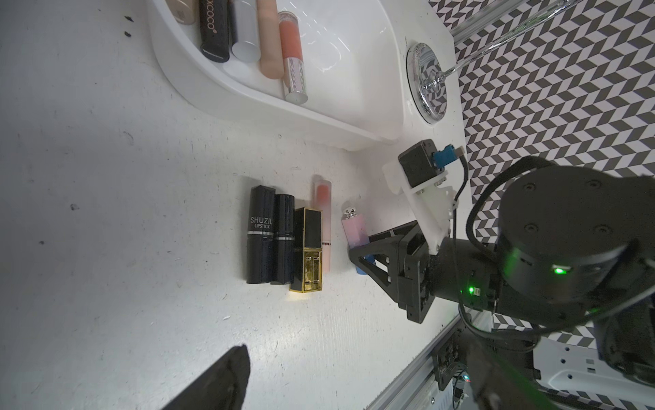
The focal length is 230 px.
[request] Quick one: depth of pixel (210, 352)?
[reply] 17.4 centimetres.
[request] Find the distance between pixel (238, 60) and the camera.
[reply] 21.1 centimetres.
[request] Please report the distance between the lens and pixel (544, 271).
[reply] 12.1 centimetres.
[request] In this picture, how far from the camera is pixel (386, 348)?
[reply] 33.0 centimetres.
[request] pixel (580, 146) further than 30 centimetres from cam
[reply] Yes.
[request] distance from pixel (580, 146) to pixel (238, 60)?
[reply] 76.1 centimetres.
